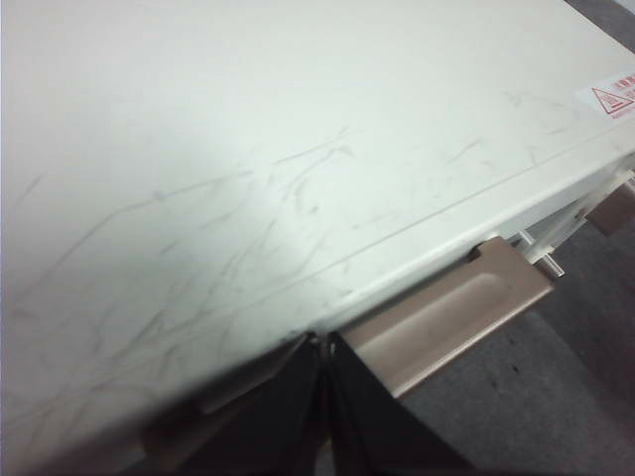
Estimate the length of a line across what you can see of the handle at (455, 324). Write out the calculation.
Real size: about 2.4 cm
Opposite edges: (429, 285), (471, 347)
Size in the image = sqrt((471 - 429)^2 + (347 - 285)^2) = 75 px
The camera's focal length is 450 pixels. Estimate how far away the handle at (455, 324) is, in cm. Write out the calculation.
Distance = focal length * real size / size in the image = 450 * 2.4 / 75 = 14.4 cm
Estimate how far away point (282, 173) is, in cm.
15.1
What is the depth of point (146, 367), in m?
0.109
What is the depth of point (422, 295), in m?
0.152
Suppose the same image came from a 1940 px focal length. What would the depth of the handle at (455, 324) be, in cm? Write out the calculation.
Distance = focal length * real size / size in the image = 1940 * 2.4 / 75 = 62.1 cm
